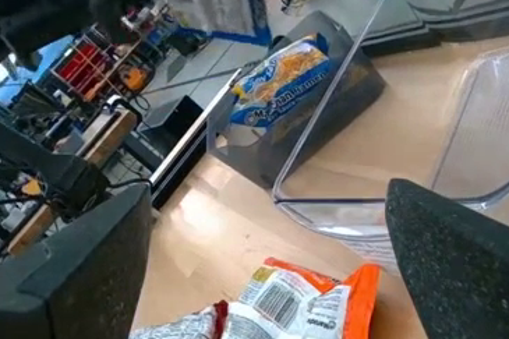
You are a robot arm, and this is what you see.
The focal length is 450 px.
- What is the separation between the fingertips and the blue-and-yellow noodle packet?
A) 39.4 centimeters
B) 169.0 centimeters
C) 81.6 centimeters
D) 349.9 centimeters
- A) 39.4 centimeters
